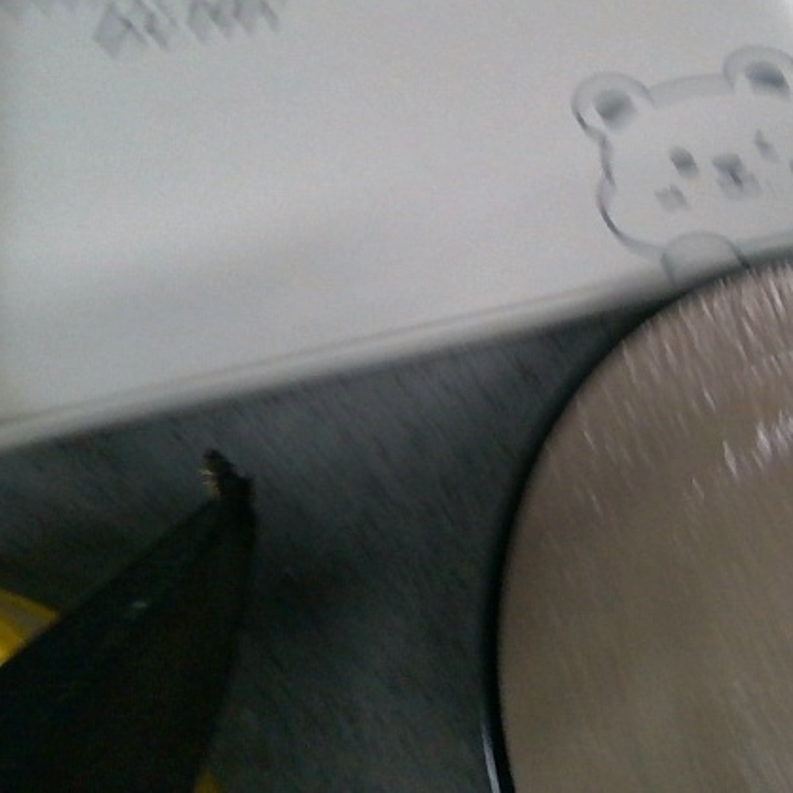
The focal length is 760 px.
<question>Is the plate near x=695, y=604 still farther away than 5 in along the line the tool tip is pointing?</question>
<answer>No.</answer>
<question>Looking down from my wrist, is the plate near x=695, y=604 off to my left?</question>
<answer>No.</answer>
